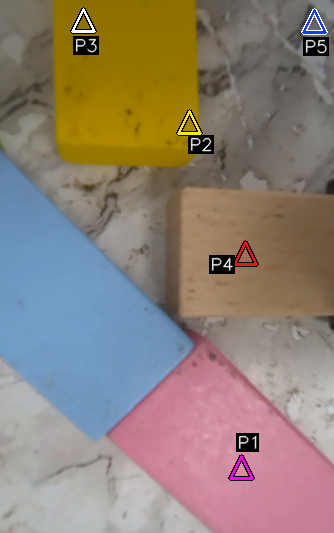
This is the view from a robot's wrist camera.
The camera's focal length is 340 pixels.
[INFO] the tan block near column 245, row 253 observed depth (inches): 3.0
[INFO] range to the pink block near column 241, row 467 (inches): 3.0
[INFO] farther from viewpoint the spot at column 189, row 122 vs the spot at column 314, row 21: spot at column 314, row 21
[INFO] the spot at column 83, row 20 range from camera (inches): 2.9
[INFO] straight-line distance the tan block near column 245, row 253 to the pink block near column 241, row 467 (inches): 1.9
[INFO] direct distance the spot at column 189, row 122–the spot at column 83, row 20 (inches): 1.2
